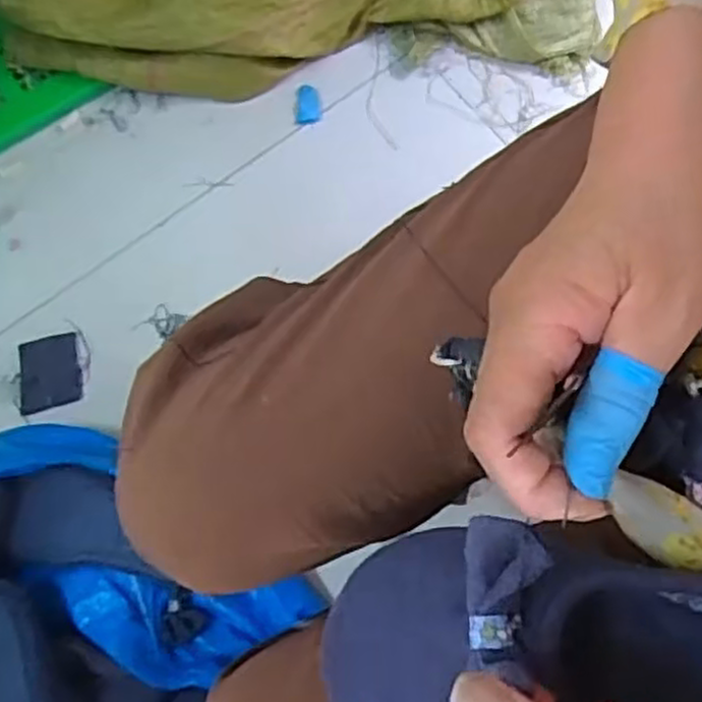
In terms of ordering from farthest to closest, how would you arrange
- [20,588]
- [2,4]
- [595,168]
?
[2,4] > [20,588] > [595,168]

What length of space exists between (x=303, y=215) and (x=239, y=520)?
0.586 meters

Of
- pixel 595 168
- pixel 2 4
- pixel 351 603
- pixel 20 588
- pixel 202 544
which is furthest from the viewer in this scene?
pixel 2 4

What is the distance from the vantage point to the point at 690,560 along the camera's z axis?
0.299 m

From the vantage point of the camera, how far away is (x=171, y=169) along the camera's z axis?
0.909 meters

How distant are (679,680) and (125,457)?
251 millimetres

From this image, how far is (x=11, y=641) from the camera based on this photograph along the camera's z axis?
725 millimetres

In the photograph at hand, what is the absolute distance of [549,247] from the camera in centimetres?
22.5

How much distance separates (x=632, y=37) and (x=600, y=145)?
5.1 centimetres

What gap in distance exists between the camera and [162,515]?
35.5 centimetres

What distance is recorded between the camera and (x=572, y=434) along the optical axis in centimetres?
22.7

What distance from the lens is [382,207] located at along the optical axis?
2.914 ft

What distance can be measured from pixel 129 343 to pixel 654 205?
0.738 m

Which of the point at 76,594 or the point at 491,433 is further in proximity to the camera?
the point at 76,594

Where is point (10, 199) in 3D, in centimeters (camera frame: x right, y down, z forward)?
(-38.9, -18.3, 91.8)

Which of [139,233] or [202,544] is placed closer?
[202,544]

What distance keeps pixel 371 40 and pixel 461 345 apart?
76.6cm

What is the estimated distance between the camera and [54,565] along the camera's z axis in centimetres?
77.9

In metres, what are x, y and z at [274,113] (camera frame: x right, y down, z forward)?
(-0.091, -0.297, 0.917)

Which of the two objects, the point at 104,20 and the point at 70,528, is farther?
the point at 104,20

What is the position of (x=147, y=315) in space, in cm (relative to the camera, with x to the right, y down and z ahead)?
(-22.1, -4.5, 87.7)

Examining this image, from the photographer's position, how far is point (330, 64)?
922 millimetres

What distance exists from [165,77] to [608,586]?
2.704 ft
